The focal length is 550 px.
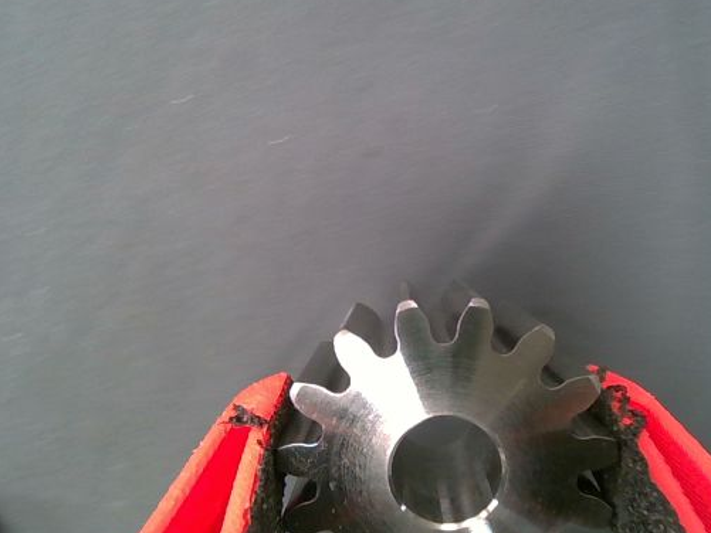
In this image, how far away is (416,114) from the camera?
13.4 cm

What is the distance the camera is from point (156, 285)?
0.458 feet

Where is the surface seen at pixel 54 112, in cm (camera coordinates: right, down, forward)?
(-7.3, -3.7, 13.5)

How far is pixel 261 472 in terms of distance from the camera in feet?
0.24

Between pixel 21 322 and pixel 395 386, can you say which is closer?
pixel 395 386

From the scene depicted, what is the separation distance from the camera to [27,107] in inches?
5.32

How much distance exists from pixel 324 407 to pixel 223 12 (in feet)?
0.34

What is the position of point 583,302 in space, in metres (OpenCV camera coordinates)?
(0.059, 0.009, 0.138)

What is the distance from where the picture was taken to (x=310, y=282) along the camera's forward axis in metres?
0.14

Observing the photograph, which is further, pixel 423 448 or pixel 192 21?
pixel 192 21

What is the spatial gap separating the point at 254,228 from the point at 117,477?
7.3 centimetres

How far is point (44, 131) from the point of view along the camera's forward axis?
13.6cm

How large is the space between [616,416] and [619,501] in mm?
12

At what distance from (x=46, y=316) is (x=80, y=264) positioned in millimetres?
16

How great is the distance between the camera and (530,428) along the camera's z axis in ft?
0.25

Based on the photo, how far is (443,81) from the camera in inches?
5.24
